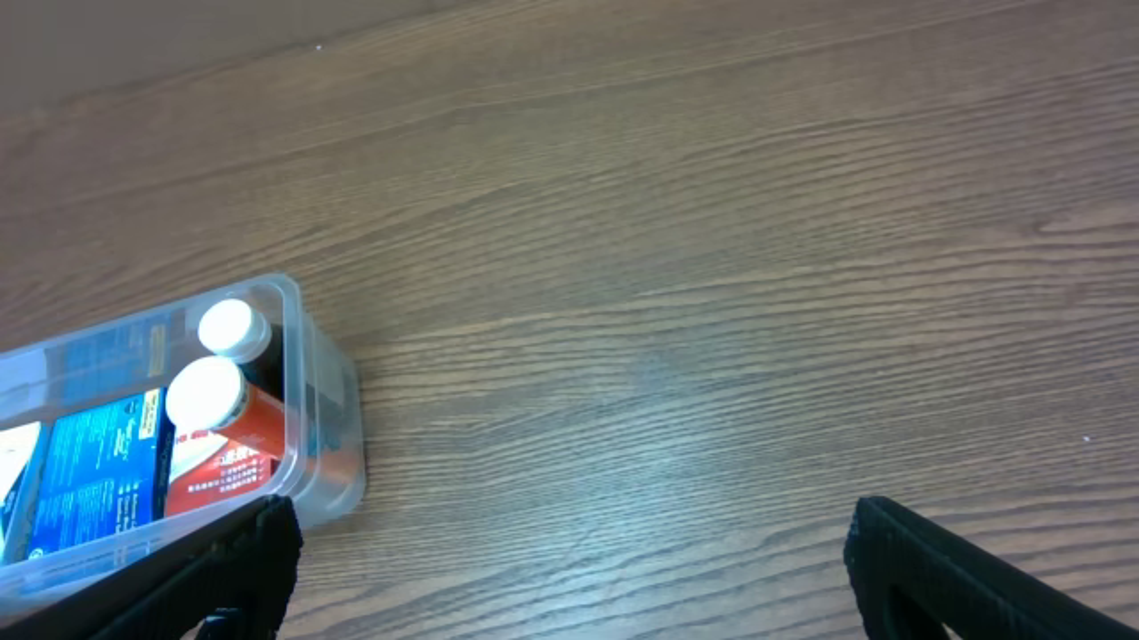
Assuming grippers parked at each side edge of the image and the closer one picks things up, will the right gripper pick up the bottle located at column 216, row 402? no
After turning this image 90 degrees to the left, is the container located at column 120, row 358 in the top or bottom half? bottom
